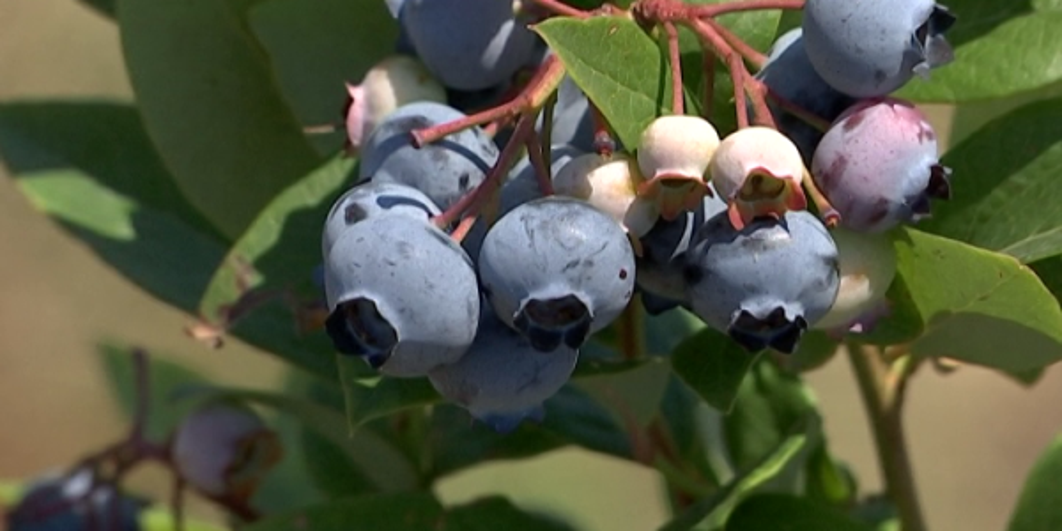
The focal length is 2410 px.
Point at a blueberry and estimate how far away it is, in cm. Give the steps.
Pixel: (400, 296)
Edge pixels: (346, 230), (455, 360)
Span in the image = √((455 − 346)² + (360 − 230)²) = 170 px
Real span ≈ 1.4 cm
Depth = focal length × real span ÷ span in the image = 2410 × 1.4 ÷ 170 = 19.8 cm
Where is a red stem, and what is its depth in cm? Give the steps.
Pixel: (492, 176)
Edge pixels: (441, 227), (535, 114)
Span in the image = √((535 − 441)² + (227 − 114)²) = 147 px
Real span ≈ 1.2 cm
Depth = focal length × real span ÷ span in the image = 2410 × 1.2 ÷ 147 = 19.7 cm
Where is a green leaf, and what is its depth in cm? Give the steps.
Pixel: (335, 432)
Edge pixels: (197, 390), (416, 477)
Span in the image = √((416 − 197)² + (477 − 390)²) = 236 px
Real span ≈ 2.8 cm
Depth = focal length × real span ÷ span in the image = 2410 × 2.8 ÷ 236 = 28.6 cm
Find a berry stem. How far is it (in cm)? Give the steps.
Pixel: (503, 110)
Edge pixels: (416, 146), (563, 75)
Span in the image = √((563 − 416)² + (146 − 75)²) = 163 px
Real span ≈ 1.4 cm
Depth = focal length × real span ÷ span in the image = 2410 × 1.4 ÷ 163 = 20.7 cm
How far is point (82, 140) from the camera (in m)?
0.306
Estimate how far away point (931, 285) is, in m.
0.220
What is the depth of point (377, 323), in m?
0.194
